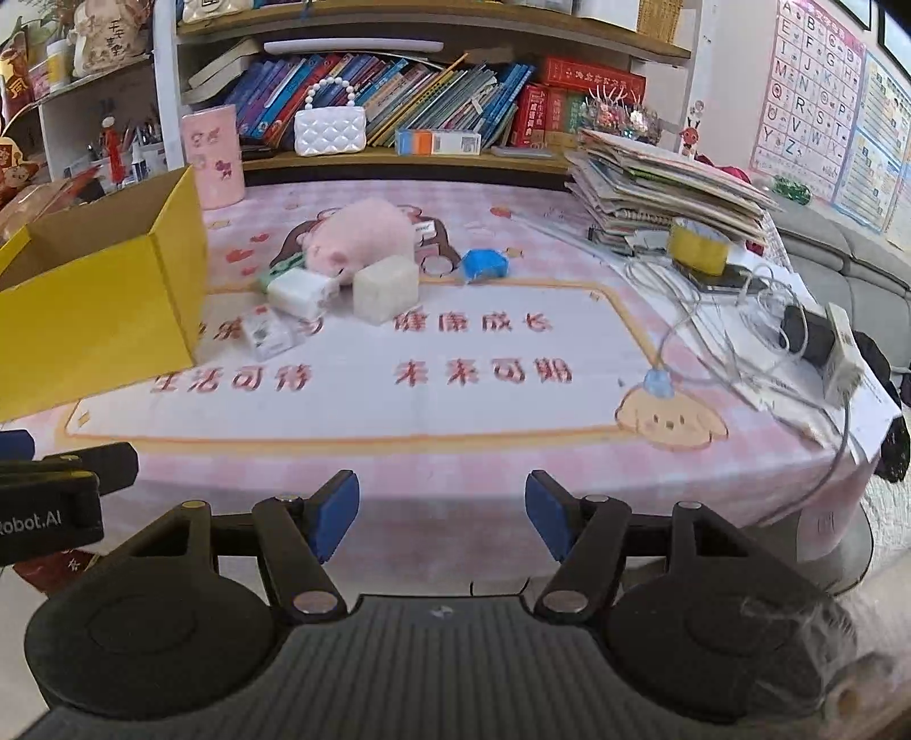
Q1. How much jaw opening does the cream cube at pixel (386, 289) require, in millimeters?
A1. Roughly 64 millimeters.

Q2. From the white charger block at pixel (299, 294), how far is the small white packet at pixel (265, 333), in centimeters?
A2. Roughly 5.0 centimeters.

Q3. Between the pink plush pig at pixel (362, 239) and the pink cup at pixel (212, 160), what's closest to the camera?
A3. The pink plush pig.

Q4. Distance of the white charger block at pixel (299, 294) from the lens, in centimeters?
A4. Roughly 35.2 centimeters.

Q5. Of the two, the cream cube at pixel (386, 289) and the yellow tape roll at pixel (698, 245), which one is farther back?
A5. The yellow tape roll.

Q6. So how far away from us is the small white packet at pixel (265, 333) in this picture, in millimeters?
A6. Roughly 326 millimeters.

